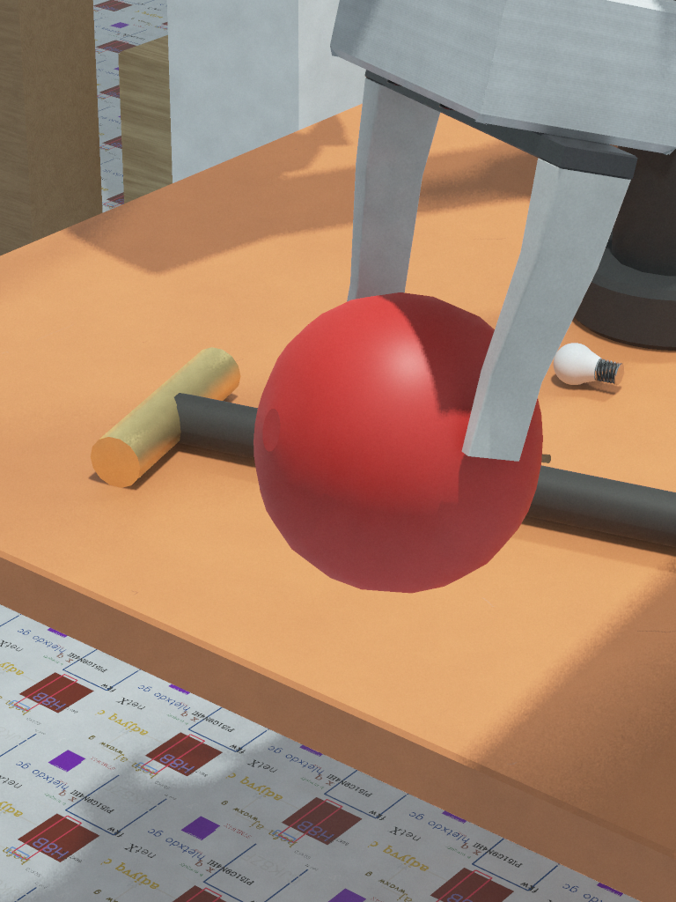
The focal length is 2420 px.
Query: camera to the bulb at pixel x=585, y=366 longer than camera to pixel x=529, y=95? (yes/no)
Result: Yes
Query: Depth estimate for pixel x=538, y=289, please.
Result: 0.604 m
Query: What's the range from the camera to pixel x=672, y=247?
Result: 1.295 m
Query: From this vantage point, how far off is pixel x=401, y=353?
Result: 0.633 m
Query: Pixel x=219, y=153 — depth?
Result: 2.658 m
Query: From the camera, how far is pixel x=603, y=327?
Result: 1.309 m
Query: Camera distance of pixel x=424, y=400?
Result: 0.628 m
